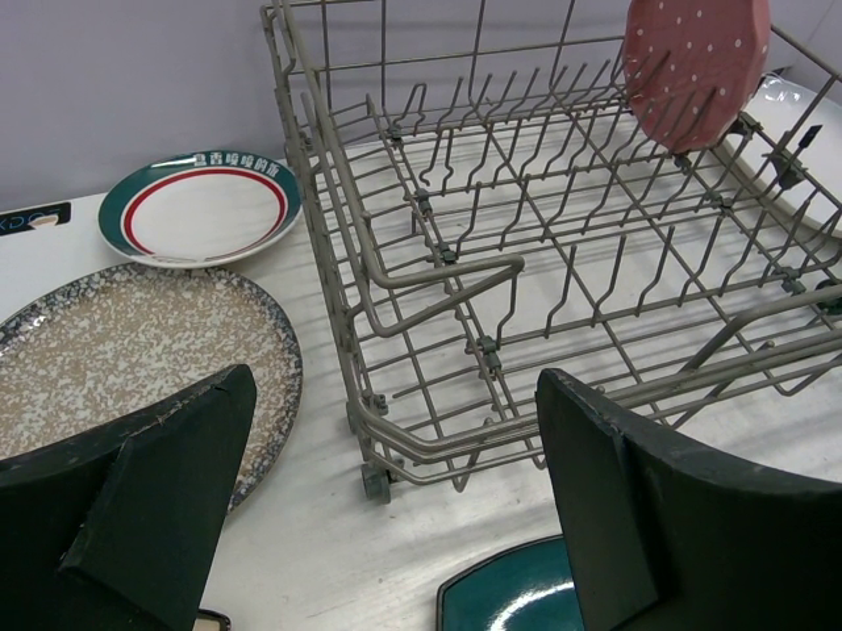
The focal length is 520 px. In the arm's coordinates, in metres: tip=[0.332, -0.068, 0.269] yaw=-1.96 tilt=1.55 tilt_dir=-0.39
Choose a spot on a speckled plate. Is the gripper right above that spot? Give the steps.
Speckled plate: at (129, 334)
Where the gripper would land: (386, 575)
Gap right in the image ≈ -0.233 m
Gap up in the image ≈ 0.186 m
Image right, in the arm's axes = (cos(yaw), sin(yaw)) = (cos(-1.96), sin(-1.96)) = (-0.379, -0.925)
Image up, in the arm's axes = (-sin(yaw), cos(yaw)) = (0.925, -0.379)
Move = gap right * image right + gap up * image up = -0.233 * (-0.379, -0.925) + 0.186 * (0.925, -0.379) = (0.260, 0.145) m
Goal = tip + move = (0.332, -0.068) + (0.260, 0.145) = (0.592, 0.077) m
Length of the move = sqrt(0.260^2 + 0.145^2) = 0.298 m
Lined up (within 0.02 m)? 0.298 >= 0.02, so no
